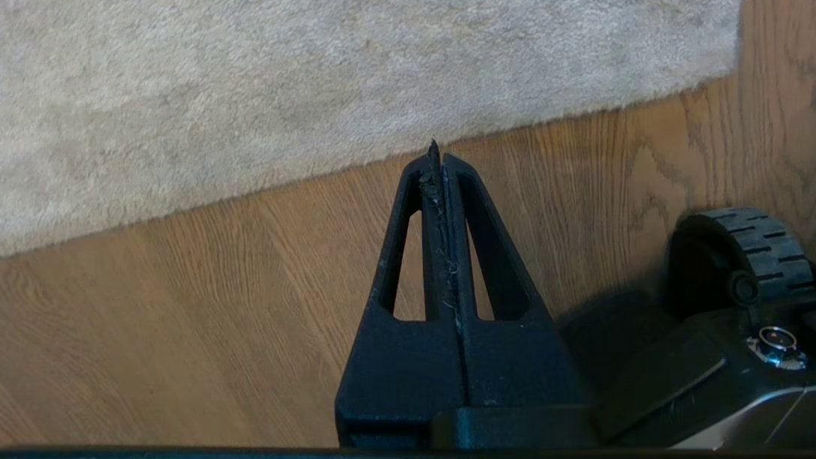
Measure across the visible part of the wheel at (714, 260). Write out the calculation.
Physical size ≈ 12.7 cm
Edges: (669, 269), (798, 244)
Size in the image = √((798 - 669)² + (269 - 244)²) = 131 px
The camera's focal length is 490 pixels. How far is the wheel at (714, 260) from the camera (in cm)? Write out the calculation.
Distance from the camera = focal length · physical size / size in the image = 490 · 12.7 / 131 = 47.5 cm
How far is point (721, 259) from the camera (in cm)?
45.6
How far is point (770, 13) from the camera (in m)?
0.440
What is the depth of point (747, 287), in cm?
42.6
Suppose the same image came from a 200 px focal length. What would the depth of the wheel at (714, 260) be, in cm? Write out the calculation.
Distance from the camera = focal length · physical size / size in the image = 200 · 12.7 / 131 = 19.4 cm
